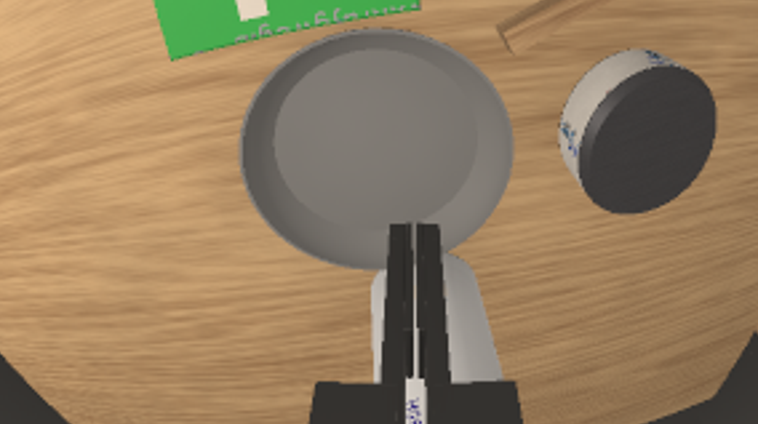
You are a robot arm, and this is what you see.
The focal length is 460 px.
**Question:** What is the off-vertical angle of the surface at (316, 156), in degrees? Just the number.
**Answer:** 90

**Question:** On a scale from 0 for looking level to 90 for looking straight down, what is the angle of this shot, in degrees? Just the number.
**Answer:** 54

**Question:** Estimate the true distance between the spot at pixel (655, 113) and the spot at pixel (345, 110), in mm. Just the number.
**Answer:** 147

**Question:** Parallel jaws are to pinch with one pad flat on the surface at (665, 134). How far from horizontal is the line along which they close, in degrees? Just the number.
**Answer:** 90

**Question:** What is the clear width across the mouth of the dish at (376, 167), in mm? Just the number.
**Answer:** 127

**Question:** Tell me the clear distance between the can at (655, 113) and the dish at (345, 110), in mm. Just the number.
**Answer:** 30

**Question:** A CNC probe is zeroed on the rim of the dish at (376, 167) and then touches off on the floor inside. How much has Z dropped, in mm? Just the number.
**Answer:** 18

